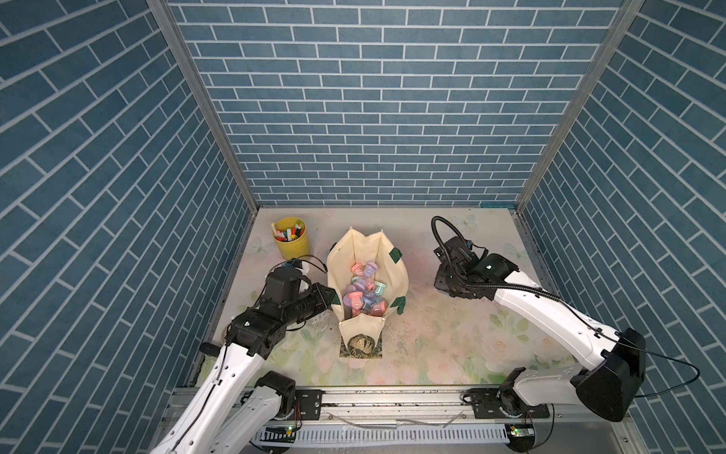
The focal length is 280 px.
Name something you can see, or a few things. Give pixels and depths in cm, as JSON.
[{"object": "purple hourglass lying far", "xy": [369, 267], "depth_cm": 95.0}, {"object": "pink hourglass", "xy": [356, 267], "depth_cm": 97.1}, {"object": "aluminium base rail", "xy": [355, 420], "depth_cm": 73.6}]
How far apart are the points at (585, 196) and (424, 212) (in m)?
0.573
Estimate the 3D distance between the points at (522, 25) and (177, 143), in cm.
101.3
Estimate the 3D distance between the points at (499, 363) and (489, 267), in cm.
45.2
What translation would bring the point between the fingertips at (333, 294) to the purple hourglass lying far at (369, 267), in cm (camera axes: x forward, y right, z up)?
20.3, 9.1, 4.7
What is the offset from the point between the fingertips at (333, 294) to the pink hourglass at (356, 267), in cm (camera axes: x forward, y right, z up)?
22.4, 4.4, 4.4
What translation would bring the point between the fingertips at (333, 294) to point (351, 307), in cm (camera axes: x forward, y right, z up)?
6.8, 4.1, -5.2
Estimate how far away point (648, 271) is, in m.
0.683
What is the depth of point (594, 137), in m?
0.853
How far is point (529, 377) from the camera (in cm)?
62.4
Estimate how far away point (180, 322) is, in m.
0.796
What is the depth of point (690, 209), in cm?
59.0
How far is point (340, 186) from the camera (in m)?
1.188
